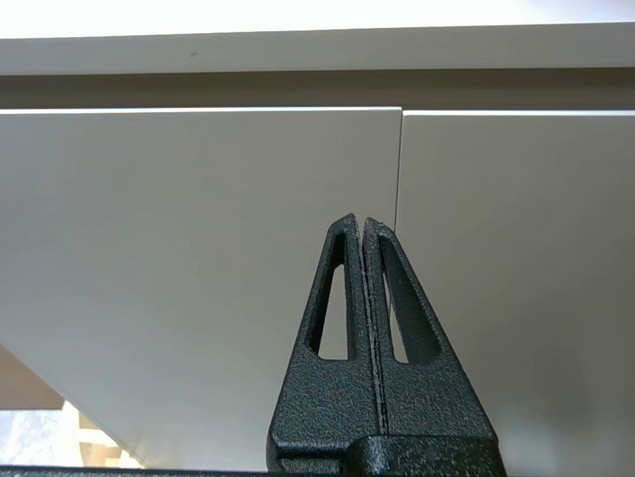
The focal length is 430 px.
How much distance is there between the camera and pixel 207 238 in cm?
36.9

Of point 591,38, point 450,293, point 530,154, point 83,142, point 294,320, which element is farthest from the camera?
point 294,320

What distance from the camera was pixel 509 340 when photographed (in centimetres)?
40.9

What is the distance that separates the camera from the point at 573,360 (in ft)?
1.38

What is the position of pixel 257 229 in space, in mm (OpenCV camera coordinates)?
(-49, -7, 354)

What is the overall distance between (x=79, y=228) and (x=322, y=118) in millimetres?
247

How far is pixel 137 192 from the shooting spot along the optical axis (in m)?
0.34

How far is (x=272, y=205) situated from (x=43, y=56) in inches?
7.00

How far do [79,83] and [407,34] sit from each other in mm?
217

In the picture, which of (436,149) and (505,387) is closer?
(436,149)

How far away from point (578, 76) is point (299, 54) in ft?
0.54

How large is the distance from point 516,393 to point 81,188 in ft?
1.60

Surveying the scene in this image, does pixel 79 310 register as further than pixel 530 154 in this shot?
Yes

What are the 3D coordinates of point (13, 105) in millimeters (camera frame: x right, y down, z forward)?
(-215, -94, 307)

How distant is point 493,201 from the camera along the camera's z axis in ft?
0.99

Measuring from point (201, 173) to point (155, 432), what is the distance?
564 mm

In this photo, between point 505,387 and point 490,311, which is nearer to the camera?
point 490,311

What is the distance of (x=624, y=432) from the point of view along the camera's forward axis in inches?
20.12

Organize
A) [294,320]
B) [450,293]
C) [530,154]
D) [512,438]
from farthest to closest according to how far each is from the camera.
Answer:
[512,438] > [294,320] > [450,293] > [530,154]

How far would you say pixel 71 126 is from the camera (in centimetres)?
30.8

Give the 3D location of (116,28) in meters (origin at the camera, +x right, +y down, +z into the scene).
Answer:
(-0.124, -0.130, 0.268)

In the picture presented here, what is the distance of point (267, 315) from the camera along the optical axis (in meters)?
0.43

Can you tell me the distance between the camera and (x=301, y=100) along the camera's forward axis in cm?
27.7
